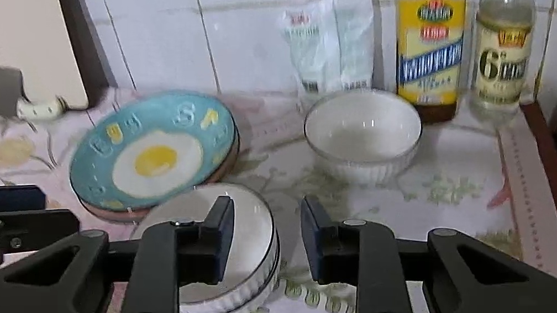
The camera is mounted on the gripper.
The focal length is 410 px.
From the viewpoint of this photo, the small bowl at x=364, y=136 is 44 cm away.
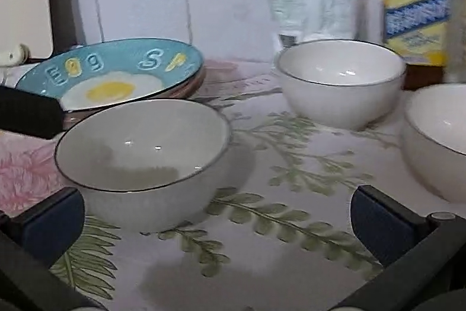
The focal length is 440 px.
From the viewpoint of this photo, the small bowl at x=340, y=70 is 43 cm away.
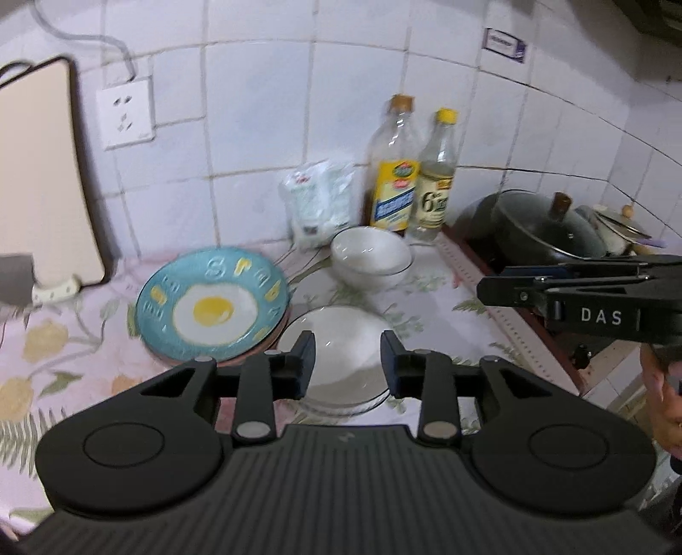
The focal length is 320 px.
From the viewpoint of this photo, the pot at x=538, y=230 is 47 cm away.
